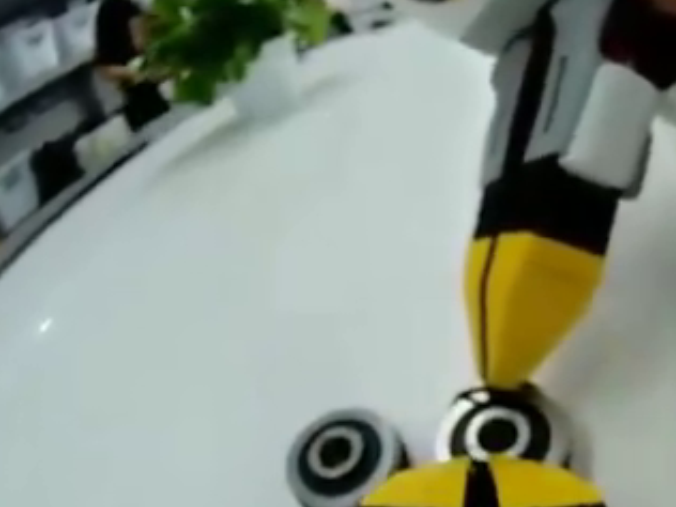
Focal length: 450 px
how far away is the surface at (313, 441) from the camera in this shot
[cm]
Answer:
Looks like 15.0 centimetres.
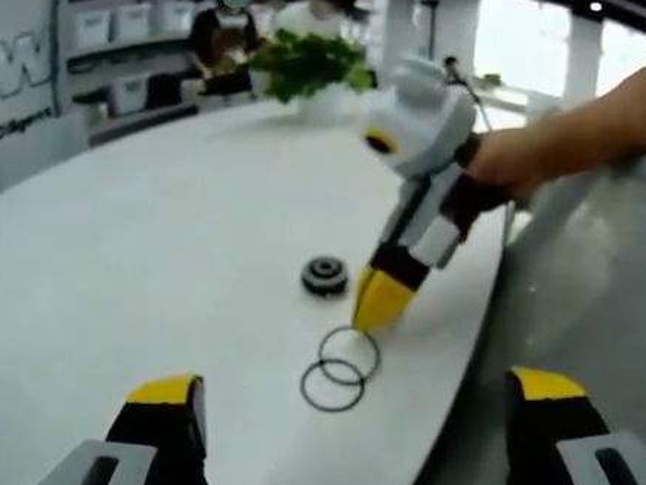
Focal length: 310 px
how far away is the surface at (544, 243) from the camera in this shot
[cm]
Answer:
Looks like 28.1 centimetres.
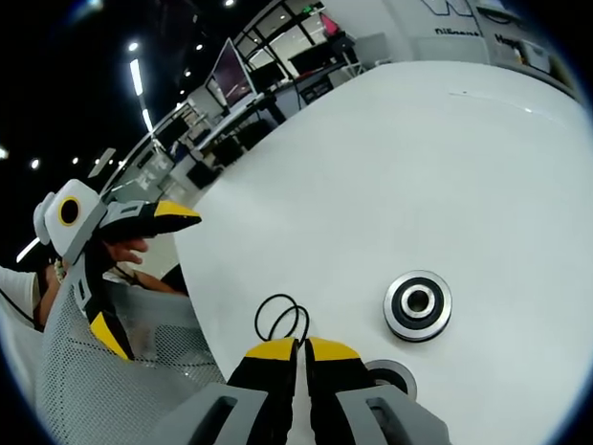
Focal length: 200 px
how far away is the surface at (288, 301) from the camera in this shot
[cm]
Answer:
Looks like 15.6 centimetres.
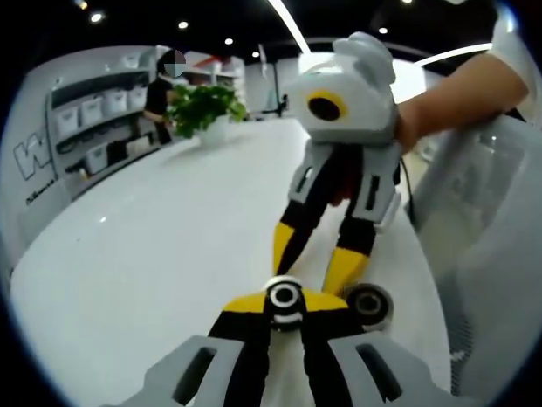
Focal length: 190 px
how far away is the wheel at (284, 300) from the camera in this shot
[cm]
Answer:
Looks like 12.2 centimetres.
